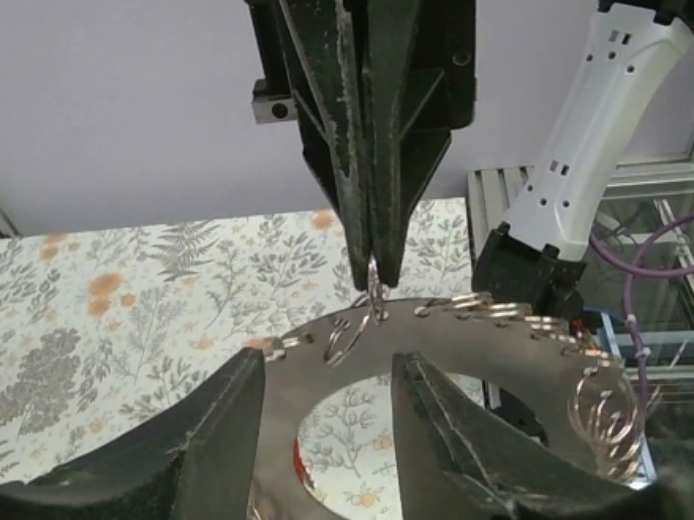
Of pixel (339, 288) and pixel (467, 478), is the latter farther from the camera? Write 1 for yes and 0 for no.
0
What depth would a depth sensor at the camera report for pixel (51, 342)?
about 74.6 cm
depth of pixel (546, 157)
about 51.1 cm
